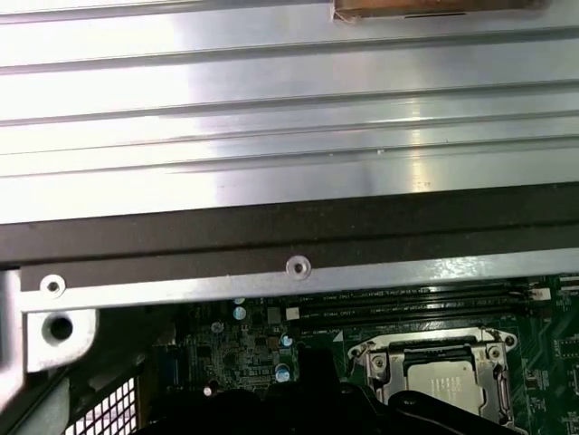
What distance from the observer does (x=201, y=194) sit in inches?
10.04

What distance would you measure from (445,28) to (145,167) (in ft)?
0.783

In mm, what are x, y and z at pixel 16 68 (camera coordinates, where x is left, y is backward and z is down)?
(196, -255, -111)

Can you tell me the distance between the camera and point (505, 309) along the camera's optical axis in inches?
8.46

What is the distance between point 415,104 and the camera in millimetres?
258

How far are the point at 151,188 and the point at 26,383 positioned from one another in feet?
0.638

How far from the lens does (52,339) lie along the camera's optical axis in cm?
7.4

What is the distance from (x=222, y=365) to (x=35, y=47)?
25.9 centimetres

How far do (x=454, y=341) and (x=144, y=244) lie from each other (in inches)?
7.97

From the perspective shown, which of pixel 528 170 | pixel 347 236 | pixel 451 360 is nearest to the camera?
pixel 347 236

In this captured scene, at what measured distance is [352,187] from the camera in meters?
0.256

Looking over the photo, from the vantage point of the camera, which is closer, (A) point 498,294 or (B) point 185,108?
(A) point 498,294

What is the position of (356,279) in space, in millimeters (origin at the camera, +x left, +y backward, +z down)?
(-14, -72, 11)

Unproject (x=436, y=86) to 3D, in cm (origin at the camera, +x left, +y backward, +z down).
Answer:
(-10.7, -25.7, -9.8)

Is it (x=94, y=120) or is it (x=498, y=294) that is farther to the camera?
(x=94, y=120)

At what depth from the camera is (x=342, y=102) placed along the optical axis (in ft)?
0.844

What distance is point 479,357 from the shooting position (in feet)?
0.683

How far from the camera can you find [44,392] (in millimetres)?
85

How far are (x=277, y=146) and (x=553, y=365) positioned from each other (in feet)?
0.733

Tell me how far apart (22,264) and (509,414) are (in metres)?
0.249

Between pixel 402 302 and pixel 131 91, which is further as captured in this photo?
pixel 131 91

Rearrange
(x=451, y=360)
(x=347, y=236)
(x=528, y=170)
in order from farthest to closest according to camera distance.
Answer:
(x=528, y=170)
(x=451, y=360)
(x=347, y=236)

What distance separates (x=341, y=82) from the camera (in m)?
0.257
